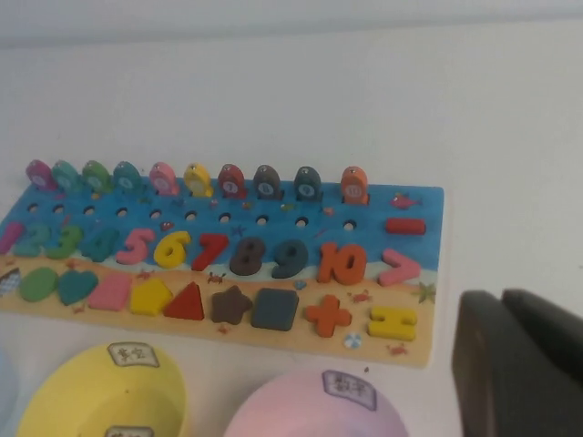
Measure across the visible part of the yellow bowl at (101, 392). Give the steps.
Real size: about 10.3 cm
Edges: (39, 389), (185, 389)
Apparent size = 185 - 39 = 146 px
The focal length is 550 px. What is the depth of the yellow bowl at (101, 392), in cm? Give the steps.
Depth = focal length * real size / apparent size = 550 * 10.3 / 146 = 38.8 cm
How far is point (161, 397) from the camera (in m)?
0.41
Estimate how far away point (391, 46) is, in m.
0.67
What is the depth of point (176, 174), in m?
0.60
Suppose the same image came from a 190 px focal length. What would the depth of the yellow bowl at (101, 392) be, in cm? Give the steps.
Depth = focal length * real size / apparent size = 190 * 10.3 / 146 = 13.4 cm
